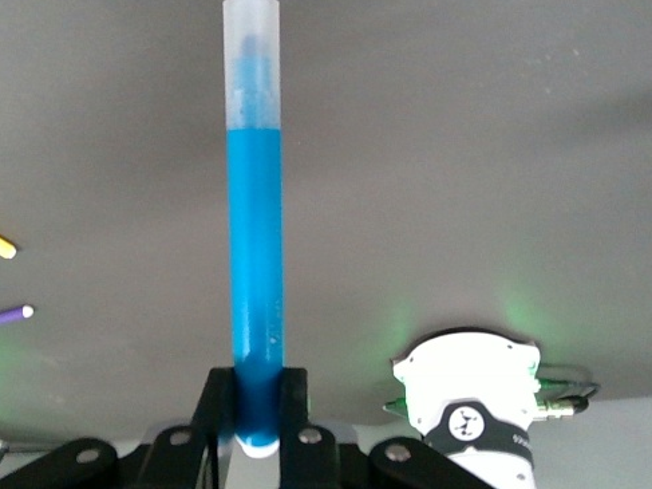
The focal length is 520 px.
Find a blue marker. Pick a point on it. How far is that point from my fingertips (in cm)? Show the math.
Where the fingertips would meet: at (246, 411), depth ≈ 16.4 cm
Blue marker: at (252, 14), depth ≈ 13.0 cm
Ahead = object depth - fingertip depth = 13.0 - 16.4 = -3.4 cm
Right of the fingertips ≈ 0.4 cm
Down from the fingertips ≈ -11.2 cm
Straight-line distance = √(ahead² + right² + down²) = √((-3.4)² + 0.4² + (-11.2)²) = 11.7 cm
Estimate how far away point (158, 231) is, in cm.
55.9
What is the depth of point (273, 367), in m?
0.142
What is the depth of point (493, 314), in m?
0.621
